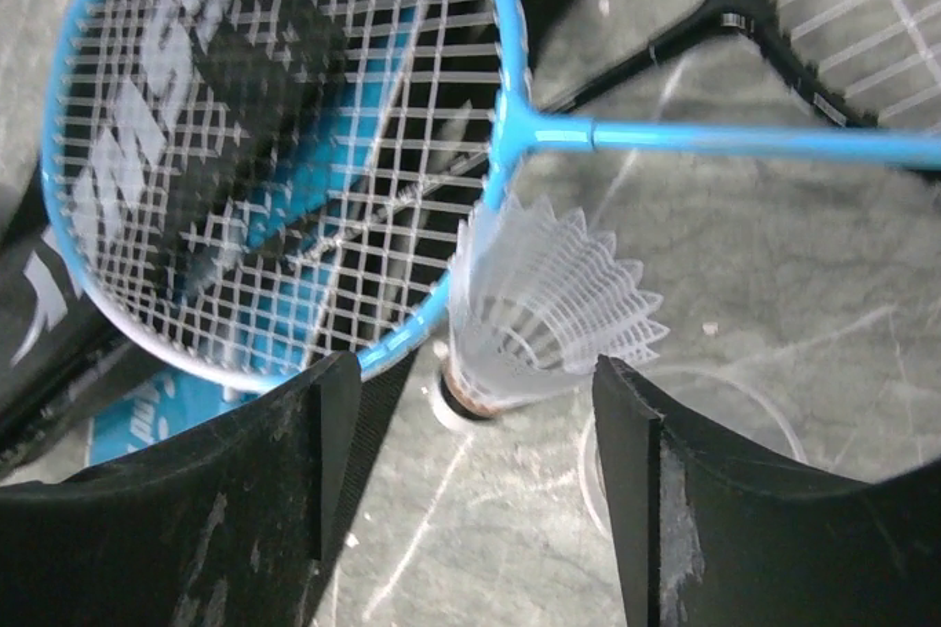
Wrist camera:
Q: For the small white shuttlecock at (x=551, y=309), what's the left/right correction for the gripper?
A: 2.2cm to the right
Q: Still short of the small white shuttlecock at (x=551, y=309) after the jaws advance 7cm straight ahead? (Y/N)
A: N
